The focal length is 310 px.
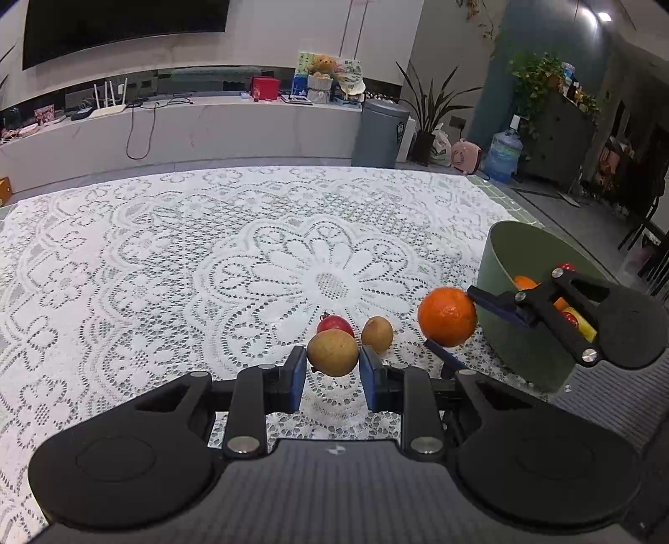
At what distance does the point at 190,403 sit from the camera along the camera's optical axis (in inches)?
2.93

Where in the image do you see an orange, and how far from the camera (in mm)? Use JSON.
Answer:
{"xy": [447, 316], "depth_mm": 202}

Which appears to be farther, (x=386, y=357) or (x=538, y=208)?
(x=538, y=208)

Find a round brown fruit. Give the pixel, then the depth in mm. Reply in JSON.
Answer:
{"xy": [333, 352], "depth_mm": 143}

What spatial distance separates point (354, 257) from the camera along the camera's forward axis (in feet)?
1.092

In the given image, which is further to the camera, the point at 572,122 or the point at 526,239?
the point at 572,122

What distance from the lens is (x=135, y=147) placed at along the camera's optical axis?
1.230m

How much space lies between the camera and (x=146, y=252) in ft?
0.908

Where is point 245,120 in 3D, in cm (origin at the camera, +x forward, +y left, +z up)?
(139.7, 45.6, 80.5)

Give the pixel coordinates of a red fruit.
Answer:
(334, 324)

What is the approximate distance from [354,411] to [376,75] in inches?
81.39

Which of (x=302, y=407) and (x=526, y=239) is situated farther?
(x=526, y=239)

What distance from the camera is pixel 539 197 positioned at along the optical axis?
222.1 cm

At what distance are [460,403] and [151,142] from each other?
1.672m

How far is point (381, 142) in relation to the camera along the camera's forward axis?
1.530 m

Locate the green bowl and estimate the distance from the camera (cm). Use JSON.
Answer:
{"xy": [514, 352], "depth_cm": 22.0}

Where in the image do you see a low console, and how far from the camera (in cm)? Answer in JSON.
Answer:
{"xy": [187, 126], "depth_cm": 129.0}

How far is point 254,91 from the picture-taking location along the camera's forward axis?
1.440 m

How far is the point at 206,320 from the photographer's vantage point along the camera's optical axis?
0.233 metres

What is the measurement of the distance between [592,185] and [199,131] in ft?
15.895

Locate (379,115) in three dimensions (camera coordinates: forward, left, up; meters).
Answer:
(1.440, -0.227, 0.839)

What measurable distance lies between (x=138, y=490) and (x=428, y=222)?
443mm

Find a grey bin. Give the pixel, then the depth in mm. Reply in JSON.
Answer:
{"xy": [378, 134], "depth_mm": 1502}
